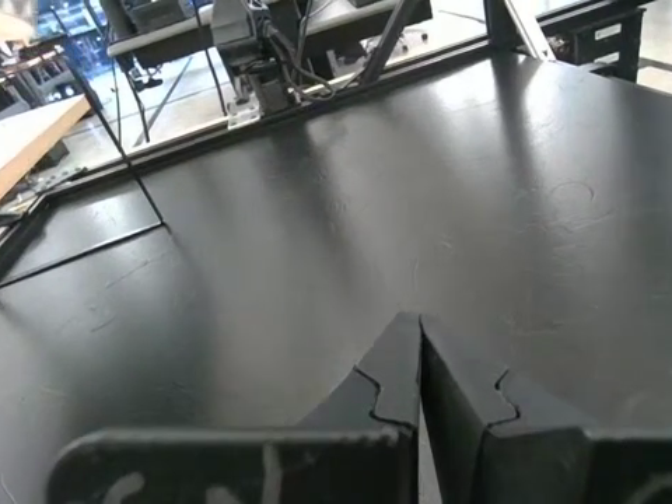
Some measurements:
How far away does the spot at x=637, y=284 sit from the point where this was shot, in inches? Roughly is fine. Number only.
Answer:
9
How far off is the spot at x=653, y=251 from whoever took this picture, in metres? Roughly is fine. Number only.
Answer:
0.25
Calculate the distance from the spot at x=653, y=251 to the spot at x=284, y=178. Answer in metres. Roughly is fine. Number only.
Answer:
0.37
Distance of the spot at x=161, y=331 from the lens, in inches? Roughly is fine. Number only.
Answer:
14
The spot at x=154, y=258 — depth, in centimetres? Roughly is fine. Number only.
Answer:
46
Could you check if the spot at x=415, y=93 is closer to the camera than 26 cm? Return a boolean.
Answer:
False
